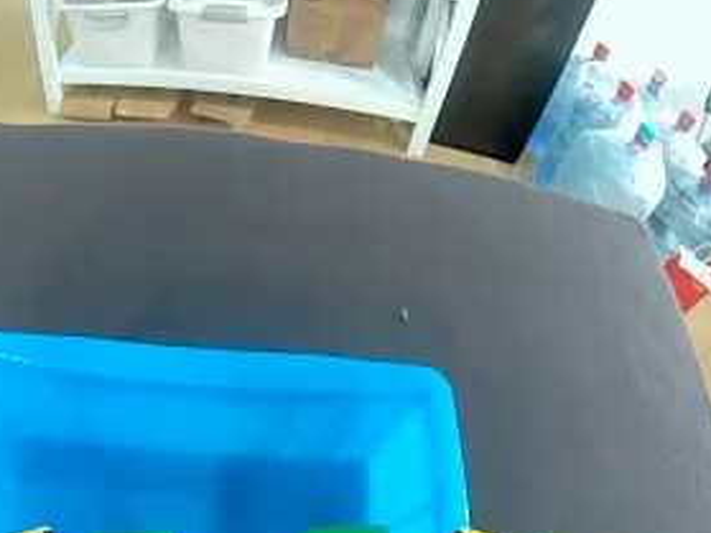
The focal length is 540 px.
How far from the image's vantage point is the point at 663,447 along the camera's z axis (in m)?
0.268

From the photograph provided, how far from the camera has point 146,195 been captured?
29.5 cm

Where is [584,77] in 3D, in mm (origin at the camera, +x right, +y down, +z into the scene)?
(670, -559, 1398)

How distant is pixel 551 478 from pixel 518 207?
7.43 inches

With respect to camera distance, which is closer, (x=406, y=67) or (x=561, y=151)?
(x=561, y=151)

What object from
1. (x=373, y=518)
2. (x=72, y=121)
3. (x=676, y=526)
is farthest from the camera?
(x=72, y=121)

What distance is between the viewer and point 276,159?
0.337 meters

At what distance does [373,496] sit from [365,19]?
4.685 feet

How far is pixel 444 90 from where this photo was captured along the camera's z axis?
1419 millimetres

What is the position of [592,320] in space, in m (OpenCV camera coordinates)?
(0.149, 0.028, 0.314)

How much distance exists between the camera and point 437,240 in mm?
321

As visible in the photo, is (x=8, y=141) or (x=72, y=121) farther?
(x=72, y=121)

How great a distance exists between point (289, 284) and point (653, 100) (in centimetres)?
158.1

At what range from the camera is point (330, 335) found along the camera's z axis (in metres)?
0.262

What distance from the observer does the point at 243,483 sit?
7.83 inches

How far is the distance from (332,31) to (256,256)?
51.94 inches

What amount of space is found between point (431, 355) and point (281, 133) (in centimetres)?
131.6

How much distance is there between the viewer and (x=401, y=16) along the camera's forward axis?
1.498 m

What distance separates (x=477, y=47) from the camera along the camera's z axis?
1.365 meters

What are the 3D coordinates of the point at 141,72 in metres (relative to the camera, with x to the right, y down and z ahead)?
(-0.558, -0.550, 1.329)

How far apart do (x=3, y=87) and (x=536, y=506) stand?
1.874 metres

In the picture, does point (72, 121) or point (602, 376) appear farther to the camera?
point (72, 121)

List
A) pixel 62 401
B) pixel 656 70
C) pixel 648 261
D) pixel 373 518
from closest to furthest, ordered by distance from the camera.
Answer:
pixel 62 401
pixel 373 518
pixel 648 261
pixel 656 70
